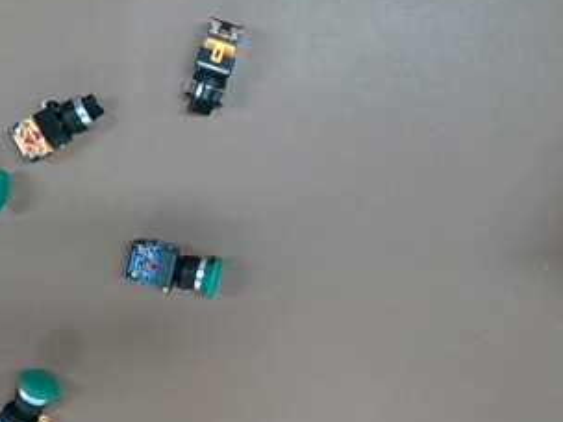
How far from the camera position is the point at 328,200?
63.3 cm

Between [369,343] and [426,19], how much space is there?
285mm

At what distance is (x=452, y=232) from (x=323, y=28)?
0.209 m

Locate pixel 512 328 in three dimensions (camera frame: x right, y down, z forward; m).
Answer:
(0.207, 0.107, 0.659)

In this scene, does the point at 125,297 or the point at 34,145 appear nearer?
the point at 34,145

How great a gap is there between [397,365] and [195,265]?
0.208 metres

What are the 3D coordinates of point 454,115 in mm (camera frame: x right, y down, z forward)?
(146, -80, 628)

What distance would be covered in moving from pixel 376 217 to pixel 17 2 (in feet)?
1.171

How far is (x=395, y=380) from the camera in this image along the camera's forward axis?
0.661 meters

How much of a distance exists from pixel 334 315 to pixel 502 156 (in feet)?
0.660

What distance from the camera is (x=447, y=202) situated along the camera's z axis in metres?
0.638

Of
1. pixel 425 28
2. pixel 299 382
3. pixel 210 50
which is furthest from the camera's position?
pixel 299 382

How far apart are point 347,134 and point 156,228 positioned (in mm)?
185

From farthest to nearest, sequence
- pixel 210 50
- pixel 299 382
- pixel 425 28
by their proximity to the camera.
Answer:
pixel 299 382 > pixel 425 28 > pixel 210 50

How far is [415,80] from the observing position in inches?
24.47

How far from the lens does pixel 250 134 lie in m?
0.621

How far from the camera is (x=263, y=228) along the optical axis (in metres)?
0.634

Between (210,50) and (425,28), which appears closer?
(210,50)

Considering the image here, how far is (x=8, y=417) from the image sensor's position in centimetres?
62.3

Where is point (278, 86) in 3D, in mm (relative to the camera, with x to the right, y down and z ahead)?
(-3, -105, 616)

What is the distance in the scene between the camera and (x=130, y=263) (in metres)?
0.608

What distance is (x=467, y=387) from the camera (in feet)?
2.183
